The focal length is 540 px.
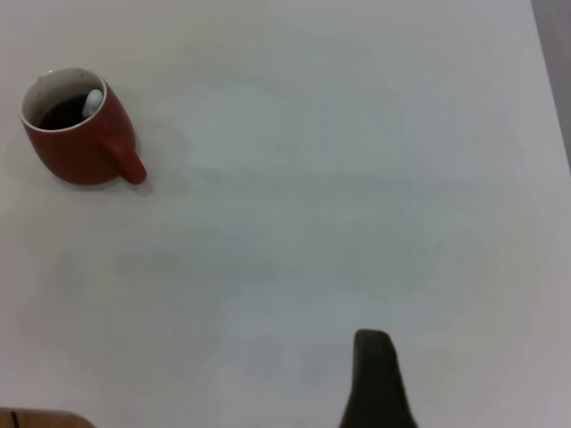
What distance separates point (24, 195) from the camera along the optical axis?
55.9 cm

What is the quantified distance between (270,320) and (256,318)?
13mm

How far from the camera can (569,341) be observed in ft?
1.571

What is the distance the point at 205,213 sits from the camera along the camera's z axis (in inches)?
21.45

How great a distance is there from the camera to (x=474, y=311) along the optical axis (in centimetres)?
49.2

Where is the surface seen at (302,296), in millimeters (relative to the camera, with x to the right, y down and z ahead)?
(21, 72, 500)

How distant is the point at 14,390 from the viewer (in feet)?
1.519

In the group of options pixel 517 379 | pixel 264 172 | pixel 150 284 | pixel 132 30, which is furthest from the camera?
pixel 132 30

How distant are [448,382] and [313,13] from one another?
0.467 meters

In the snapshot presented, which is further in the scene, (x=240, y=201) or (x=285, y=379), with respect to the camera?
(x=240, y=201)

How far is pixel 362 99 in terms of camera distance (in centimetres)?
61.7

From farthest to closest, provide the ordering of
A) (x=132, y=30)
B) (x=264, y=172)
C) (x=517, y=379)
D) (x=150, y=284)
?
(x=132, y=30)
(x=264, y=172)
(x=150, y=284)
(x=517, y=379)

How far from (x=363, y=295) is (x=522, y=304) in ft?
0.467

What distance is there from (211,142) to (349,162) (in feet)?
0.495

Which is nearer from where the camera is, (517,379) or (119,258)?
(517,379)

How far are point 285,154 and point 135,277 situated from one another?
20.0 centimetres

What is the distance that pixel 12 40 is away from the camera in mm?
666

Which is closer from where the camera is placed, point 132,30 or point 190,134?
point 190,134

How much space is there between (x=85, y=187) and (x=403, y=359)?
356 mm

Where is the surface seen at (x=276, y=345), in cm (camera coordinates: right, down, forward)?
(-0.4, 11.2, 47.8)

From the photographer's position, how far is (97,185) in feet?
1.846

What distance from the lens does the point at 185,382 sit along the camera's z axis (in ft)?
1.523

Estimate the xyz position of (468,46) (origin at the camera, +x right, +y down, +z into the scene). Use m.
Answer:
(0.225, -0.206, 0.656)
